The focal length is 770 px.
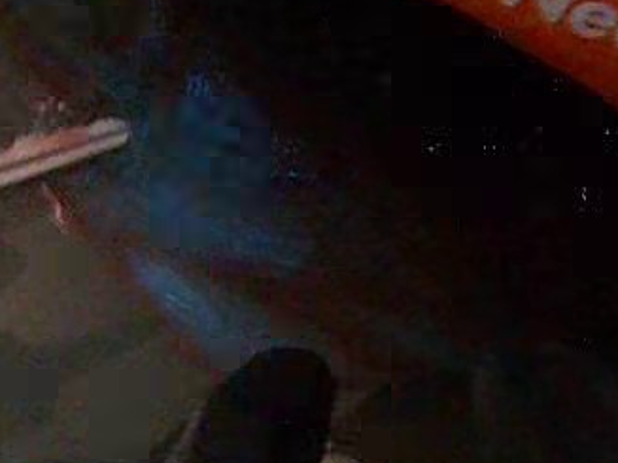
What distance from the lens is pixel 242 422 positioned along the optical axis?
0.248 feet

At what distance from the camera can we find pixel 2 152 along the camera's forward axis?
0.127 meters

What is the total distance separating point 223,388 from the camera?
0.304 feet

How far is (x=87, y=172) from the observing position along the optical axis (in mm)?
135

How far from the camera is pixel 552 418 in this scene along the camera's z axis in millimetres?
75

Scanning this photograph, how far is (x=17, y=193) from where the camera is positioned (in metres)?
0.131

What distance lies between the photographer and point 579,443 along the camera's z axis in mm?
71
